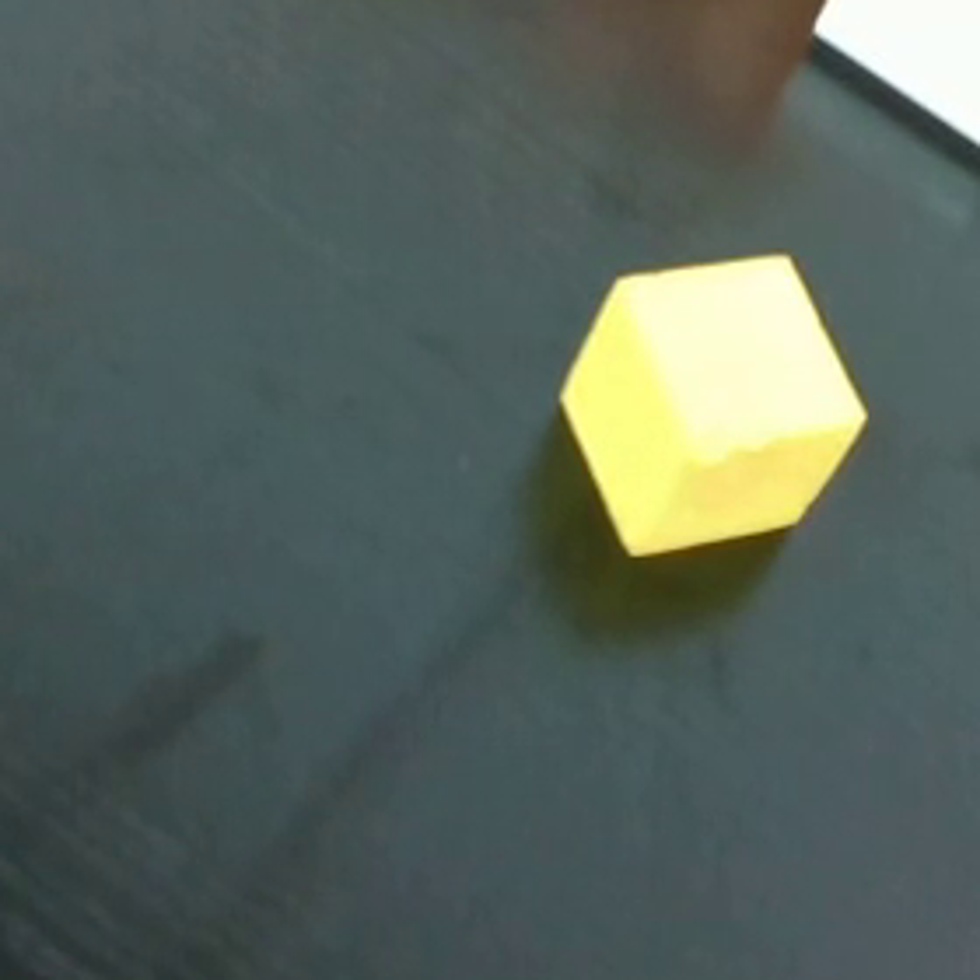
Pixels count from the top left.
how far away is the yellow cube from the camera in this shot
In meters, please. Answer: About 0.355 meters
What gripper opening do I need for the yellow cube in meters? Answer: About 0.049 meters
